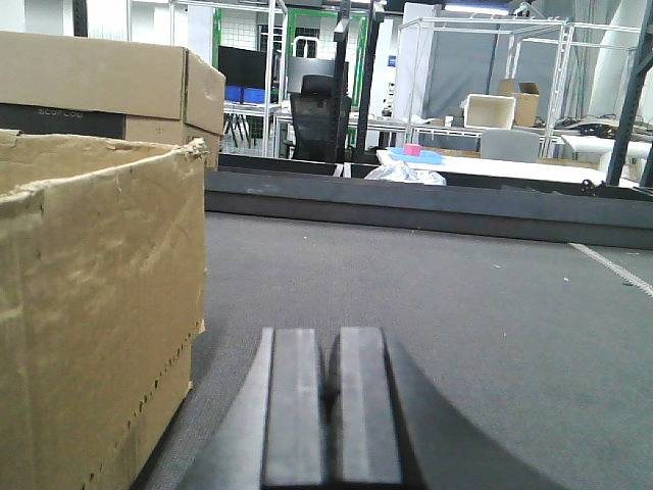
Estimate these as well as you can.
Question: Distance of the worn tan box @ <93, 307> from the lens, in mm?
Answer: About 221 millimeters from the camera.

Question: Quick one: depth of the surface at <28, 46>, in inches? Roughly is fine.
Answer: It's about 36 inches away.

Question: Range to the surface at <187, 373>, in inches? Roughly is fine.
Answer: The surface at <187, 373> sits about 16 inches away.

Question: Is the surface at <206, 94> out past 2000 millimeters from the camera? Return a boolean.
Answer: false

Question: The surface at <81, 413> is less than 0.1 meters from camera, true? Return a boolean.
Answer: false

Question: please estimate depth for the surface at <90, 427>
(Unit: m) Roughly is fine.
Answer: About 0.23 meters.

